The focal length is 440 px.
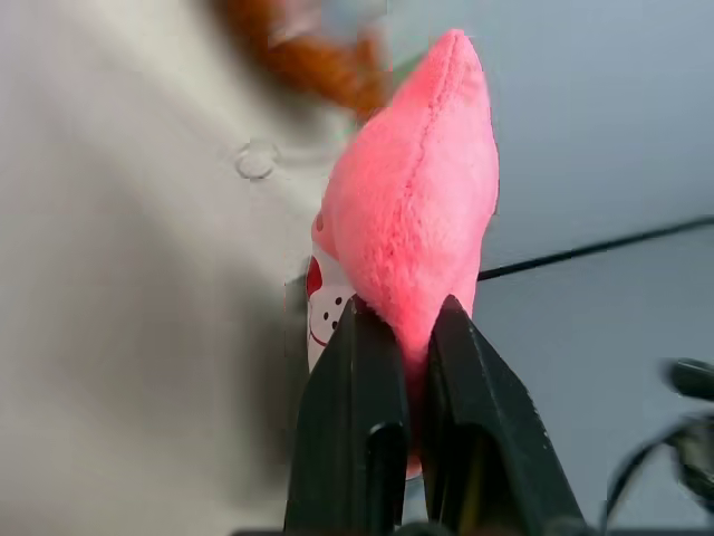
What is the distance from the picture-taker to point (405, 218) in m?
0.071

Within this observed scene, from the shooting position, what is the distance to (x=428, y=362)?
0.070m

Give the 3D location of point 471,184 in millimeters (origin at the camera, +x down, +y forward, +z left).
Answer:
(-16, 82, -21)

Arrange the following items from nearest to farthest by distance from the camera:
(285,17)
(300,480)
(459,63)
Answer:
1. (300,480)
2. (459,63)
3. (285,17)

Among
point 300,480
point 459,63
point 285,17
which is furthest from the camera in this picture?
point 285,17

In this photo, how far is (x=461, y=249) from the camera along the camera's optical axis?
7.6 centimetres

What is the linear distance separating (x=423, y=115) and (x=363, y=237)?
29 millimetres

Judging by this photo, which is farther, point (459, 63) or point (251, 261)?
point (251, 261)

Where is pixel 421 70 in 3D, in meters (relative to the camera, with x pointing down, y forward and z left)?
(-0.042, 0.093, -0.014)

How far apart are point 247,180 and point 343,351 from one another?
9.77 inches

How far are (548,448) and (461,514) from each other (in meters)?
0.017

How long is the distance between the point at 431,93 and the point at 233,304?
0.183 metres

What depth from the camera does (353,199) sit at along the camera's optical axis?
0.255 ft

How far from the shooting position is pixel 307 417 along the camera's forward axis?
62mm

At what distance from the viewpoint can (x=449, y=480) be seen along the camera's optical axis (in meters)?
0.065

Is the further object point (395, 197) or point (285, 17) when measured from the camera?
point (285, 17)

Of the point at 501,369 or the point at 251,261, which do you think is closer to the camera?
the point at 501,369

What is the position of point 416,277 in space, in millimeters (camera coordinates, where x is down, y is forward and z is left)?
(1, 70, -10)

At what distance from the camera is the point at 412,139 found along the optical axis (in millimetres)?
80

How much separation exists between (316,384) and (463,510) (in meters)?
0.029

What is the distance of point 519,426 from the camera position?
6.1cm

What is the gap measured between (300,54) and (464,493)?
0.316m

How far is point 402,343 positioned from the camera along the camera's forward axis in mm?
70
